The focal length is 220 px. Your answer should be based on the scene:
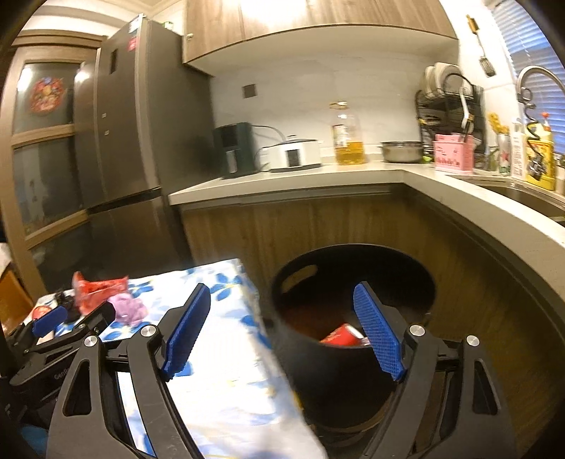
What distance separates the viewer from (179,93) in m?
0.906

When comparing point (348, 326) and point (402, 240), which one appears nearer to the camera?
point (348, 326)

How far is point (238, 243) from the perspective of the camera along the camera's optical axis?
0.930m

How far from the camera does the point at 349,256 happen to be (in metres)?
0.367

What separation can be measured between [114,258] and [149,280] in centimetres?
80.8

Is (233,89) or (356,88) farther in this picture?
(233,89)

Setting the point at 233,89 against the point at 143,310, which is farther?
the point at 233,89

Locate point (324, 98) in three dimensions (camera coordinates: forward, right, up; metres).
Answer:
(1.117, 0.261, 0.794)

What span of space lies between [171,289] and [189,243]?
0.589 m

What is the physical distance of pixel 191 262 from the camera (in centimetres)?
103.3

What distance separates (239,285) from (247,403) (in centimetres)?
27.5

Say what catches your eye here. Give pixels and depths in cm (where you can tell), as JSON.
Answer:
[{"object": "black bin", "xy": [353, 318]}, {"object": "grey L-shaped counter", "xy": [441, 184], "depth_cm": 38.2}, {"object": "red cup", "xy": [341, 335], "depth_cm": 38.6}]

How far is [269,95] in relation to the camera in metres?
1.173

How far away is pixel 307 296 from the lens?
1.225 feet

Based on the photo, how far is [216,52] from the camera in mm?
835

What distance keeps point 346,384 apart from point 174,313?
0.693 ft

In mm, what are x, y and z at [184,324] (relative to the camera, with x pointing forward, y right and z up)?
(83, -42, -41)

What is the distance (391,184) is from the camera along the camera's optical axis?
0.714 m
